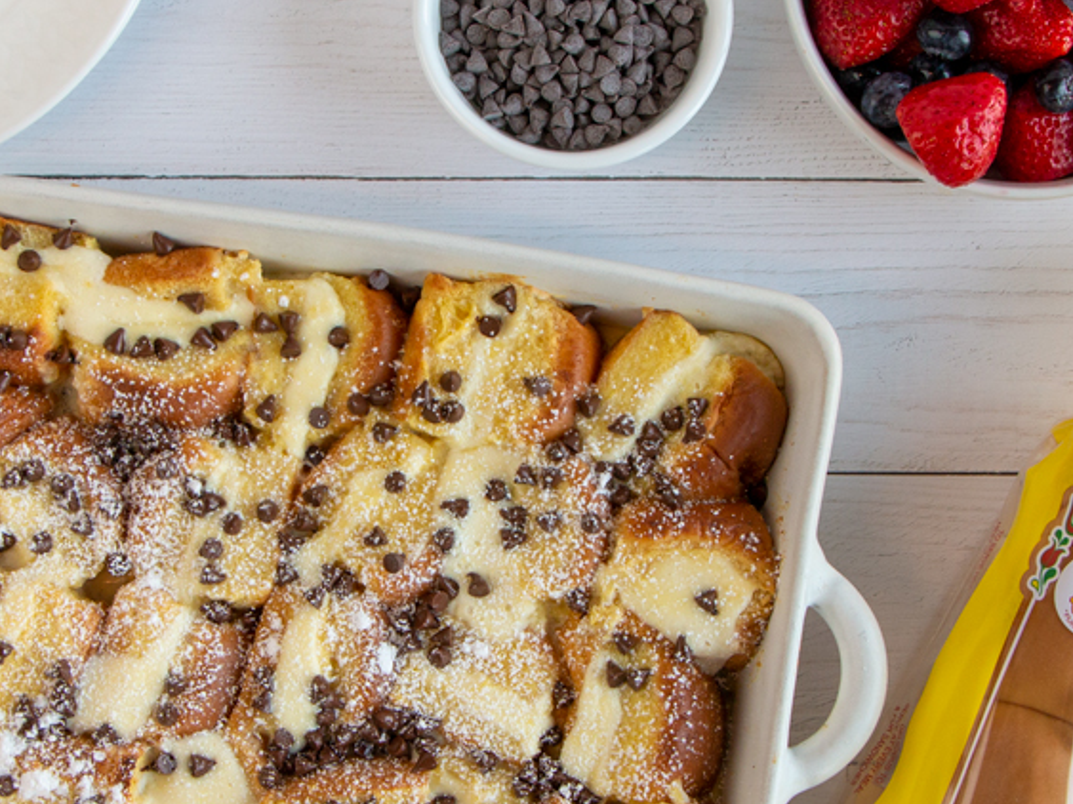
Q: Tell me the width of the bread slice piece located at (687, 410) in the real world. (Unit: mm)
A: 56 mm
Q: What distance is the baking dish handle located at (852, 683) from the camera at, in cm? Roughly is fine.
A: 50 cm
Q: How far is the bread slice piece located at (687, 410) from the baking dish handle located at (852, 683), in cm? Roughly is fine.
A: 10 cm
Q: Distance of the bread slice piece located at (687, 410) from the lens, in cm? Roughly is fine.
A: 51 cm
